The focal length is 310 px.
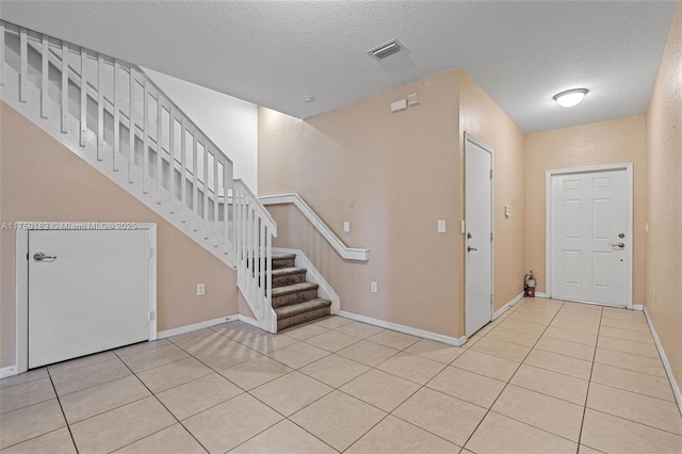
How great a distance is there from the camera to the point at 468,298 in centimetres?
323

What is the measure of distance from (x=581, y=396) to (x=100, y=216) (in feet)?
13.5

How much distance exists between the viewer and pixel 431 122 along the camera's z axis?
3240 mm

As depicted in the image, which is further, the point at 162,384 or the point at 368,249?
the point at 368,249

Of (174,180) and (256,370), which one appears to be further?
(174,180)

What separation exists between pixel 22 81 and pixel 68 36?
503 millimetres

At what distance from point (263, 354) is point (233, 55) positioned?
8.86 feet

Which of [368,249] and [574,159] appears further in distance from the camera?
[574,159]

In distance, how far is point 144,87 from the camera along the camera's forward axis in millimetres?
3182

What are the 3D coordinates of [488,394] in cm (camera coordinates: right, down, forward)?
(103, 117, 219)

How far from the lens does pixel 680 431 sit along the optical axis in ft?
5.87

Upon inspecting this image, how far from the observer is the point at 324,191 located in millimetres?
4328

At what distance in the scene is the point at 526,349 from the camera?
9.82 ft

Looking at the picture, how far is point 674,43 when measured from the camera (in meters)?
2.32

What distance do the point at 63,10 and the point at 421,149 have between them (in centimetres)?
312

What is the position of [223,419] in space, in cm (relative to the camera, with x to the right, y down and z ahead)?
(-72, 117, 192)

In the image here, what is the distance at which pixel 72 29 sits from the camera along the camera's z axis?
2.45m

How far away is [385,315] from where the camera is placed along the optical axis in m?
3.64

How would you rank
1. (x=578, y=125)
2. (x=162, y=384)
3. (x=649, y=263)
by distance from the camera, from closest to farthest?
(x=162, y=384) < (x=649, y=263) < (x=578, y=125)

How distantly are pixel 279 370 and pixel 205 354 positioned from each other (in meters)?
0.80

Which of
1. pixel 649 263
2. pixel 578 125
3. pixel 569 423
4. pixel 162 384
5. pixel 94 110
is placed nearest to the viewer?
pixel 569 423

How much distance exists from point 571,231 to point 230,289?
506 centimetres

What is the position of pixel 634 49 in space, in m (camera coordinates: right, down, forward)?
(2.52, -1.52, 2.70)
